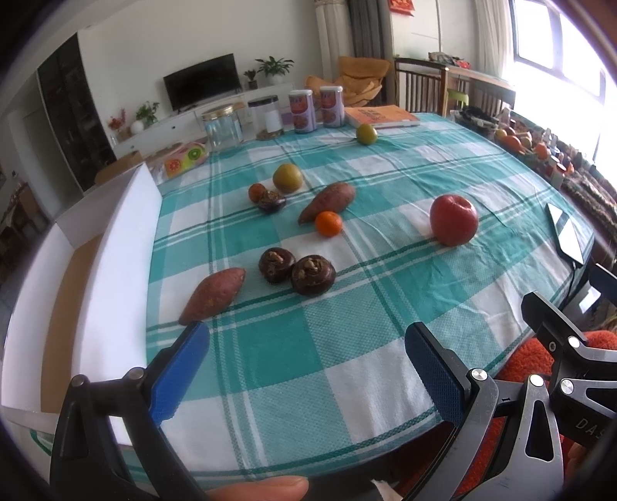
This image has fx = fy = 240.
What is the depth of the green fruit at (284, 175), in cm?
39.2
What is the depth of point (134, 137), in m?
2.05
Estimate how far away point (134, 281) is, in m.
0.25
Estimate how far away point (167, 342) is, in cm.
22.8
